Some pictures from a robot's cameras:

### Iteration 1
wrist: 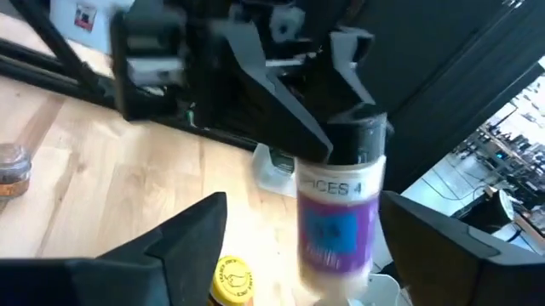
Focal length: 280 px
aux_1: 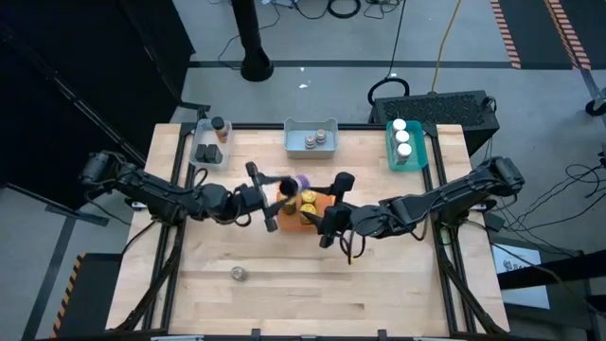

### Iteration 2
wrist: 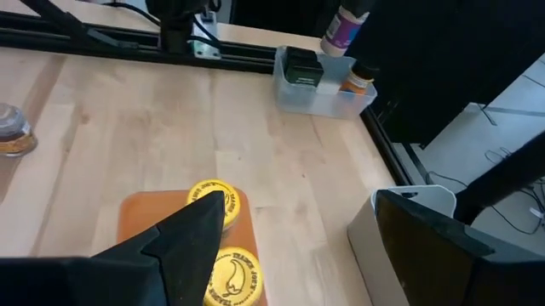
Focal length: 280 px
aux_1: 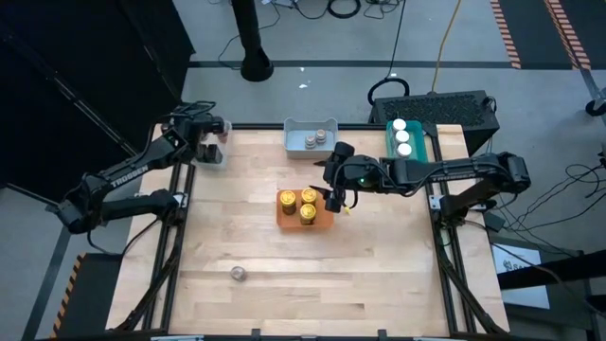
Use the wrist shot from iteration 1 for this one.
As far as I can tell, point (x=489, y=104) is 1561 mm from the camera.

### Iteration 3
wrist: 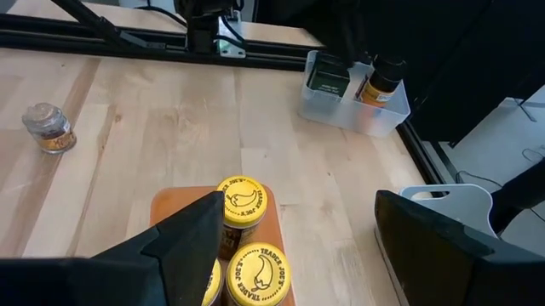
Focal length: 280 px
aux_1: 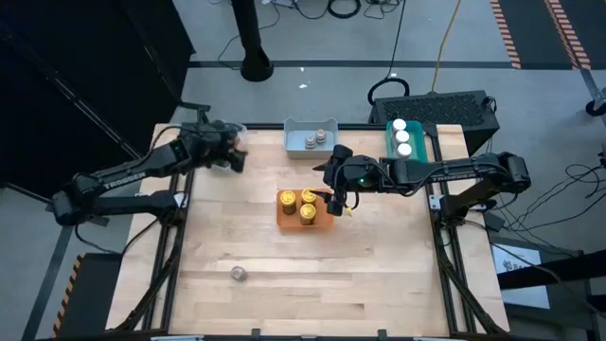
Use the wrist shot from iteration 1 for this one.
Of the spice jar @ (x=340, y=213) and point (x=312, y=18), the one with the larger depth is point (x=312, y=18).
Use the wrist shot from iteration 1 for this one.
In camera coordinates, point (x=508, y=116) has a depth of 4043 mm.
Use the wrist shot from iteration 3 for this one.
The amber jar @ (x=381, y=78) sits 452 mm from the camera.
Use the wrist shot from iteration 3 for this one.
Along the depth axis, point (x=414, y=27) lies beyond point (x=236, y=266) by 970 mm.
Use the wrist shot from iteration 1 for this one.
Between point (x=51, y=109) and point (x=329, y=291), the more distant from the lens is point (x=51, y=109).
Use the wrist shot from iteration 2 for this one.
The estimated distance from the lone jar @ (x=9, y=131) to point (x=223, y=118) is 266 mm.
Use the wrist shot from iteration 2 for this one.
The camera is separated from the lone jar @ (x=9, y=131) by 310 mm.
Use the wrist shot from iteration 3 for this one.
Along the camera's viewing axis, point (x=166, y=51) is 507 mm out.
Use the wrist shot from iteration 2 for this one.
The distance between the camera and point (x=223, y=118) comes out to 465 mm.
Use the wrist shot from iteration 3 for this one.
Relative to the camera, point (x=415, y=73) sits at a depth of 1368 mm.
